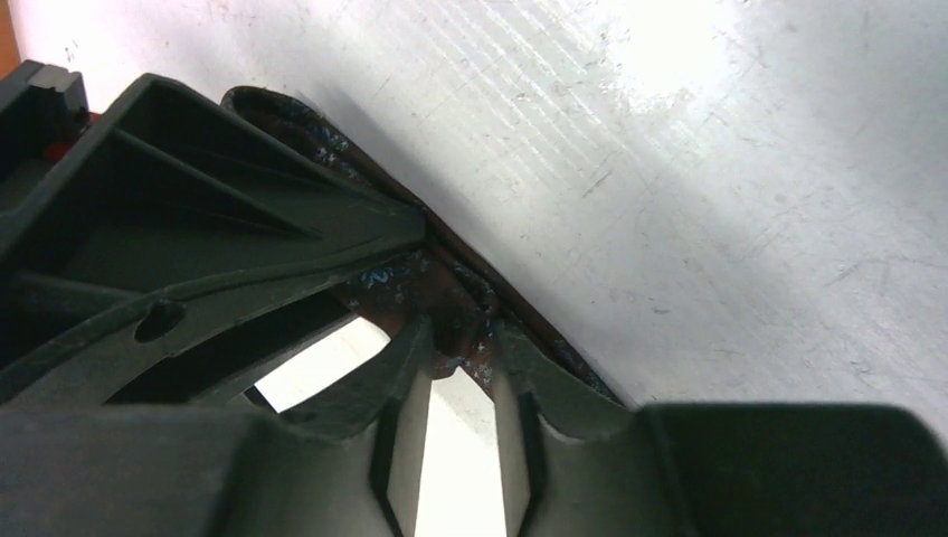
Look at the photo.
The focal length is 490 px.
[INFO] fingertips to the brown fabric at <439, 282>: 0.6 inches
